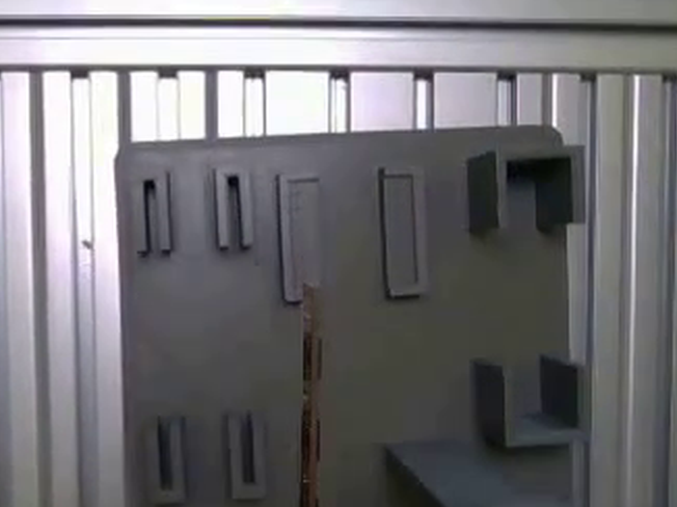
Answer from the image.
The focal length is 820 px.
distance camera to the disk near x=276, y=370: Not visible
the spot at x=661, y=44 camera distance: 16.2 in
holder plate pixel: x=198, y=341
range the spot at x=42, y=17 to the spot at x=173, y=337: 6.1 in
